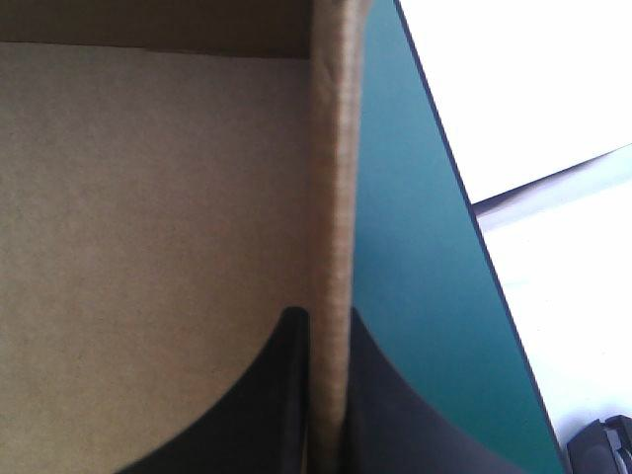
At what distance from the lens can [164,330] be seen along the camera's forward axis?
7.27 inches

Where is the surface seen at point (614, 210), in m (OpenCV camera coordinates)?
(0.150, -0.002, 0.246)

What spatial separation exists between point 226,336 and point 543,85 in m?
0.188

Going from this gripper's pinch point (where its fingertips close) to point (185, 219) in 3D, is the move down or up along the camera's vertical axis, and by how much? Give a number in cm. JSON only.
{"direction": "up", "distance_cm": 3.0}

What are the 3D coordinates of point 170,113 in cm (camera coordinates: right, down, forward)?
(-5.1, -3.6, 17.3)

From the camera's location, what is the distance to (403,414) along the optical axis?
75 millimetres

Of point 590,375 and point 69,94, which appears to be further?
point 590,375

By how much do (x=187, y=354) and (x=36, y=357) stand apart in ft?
0.195

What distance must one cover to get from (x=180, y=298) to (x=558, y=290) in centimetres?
18.6

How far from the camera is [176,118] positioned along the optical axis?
173mm

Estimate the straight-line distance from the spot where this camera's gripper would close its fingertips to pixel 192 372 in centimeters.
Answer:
8.5

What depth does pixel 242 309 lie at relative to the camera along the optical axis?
0.182 meters

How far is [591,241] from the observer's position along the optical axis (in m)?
0.248

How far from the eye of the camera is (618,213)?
0.809 ft

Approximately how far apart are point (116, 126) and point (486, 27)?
0.173 meters

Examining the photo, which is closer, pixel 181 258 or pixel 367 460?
pixel 367 460

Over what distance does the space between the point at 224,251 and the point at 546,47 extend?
18.1 centimetres

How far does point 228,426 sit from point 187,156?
0.396 ft

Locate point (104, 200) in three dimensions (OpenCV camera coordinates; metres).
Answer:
(-0.076, -0.005, 0.178)

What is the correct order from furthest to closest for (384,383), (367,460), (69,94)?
(69,94), (384,383), (367,460)

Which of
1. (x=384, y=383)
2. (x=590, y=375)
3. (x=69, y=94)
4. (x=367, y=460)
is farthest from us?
(x=590, y=375)

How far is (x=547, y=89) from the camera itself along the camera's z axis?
9.36 inches

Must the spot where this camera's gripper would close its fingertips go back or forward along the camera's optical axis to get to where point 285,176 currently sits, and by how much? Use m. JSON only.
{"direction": "forward", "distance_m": 0.052}

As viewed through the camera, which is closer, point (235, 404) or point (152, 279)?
point (235, 404)

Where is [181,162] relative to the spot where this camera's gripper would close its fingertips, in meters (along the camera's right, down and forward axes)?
(-0.049, -0.051, 0.053)

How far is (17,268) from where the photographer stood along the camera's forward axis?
0.185m

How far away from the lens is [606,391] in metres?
0.255
